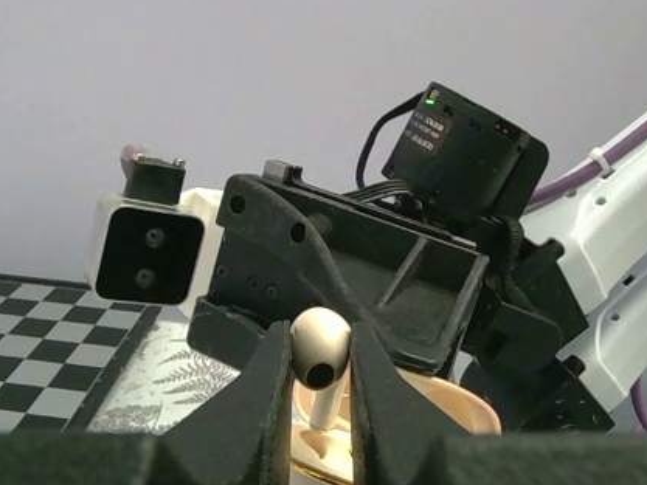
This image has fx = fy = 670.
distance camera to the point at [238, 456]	7.5 cm.
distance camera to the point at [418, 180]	32.5 cm.
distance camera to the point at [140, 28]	67.1 cm.
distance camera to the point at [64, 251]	76.7 cm.
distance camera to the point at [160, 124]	70.4 cm.
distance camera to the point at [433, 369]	16.9 cm.
